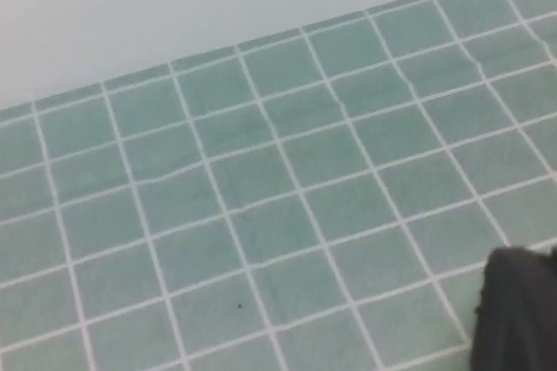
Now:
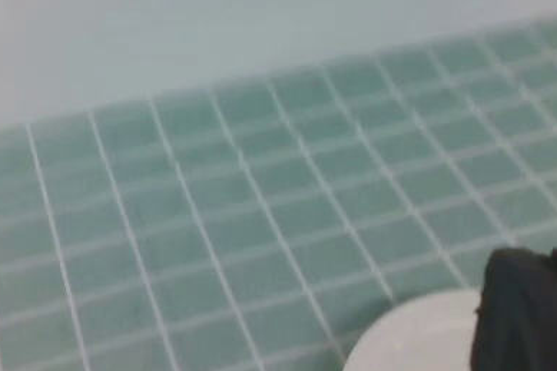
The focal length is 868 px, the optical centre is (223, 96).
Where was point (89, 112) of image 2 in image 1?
[169, 63]
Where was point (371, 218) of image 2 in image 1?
[502, 183]
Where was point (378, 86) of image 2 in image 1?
[501, 10]
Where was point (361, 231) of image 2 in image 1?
[491, 199]
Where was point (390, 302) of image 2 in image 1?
hidden
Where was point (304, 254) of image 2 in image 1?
[425, 230]
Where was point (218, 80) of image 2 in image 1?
[311, 15]
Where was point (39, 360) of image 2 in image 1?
[136, 368]
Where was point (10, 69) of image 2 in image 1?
[76, 24]
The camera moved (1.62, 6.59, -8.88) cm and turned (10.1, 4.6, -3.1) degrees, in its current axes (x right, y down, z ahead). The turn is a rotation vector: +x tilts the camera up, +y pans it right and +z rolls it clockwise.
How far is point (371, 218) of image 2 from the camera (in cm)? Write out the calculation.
In image 1: (502, 183)
Lens distortion: small
With the camera's turn undone = (502, 183) rotated by (-10.1, -4.6, 3.1) degrees = (426, 352)
Parallax in y = 352 - 218 = 134 px
Pixels from centre = 352 - 96 = 256 px
Depth = (focal length * move down - pixels from centre * move ahead) / parallax = (868 * 6.59 - 256 * (-8.88)) / 134 = (5720.12 - (-2273.28)) / 134 = 7993.4 / 134 = 59.7 cm
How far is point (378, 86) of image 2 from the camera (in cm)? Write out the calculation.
In image 1: (501, 10)
Lens distortion: small
With the camera's turn undone = (501, 10) rotated by (-10.1, -4.6, 3.1) degrees = (426, 177)
Parallax in y = 177 - 86 = 91 px
Pixels from centre = 177 - 96 = 81 px
Depth = (focal length * move down - pixels from centre * move ahead) / parallax = (868 * 6.59 - 81 * (-8.88)) / 91 = (5720.12 - (-719.28)) / 91 = 6439.4 / 91 = 70.8 cm
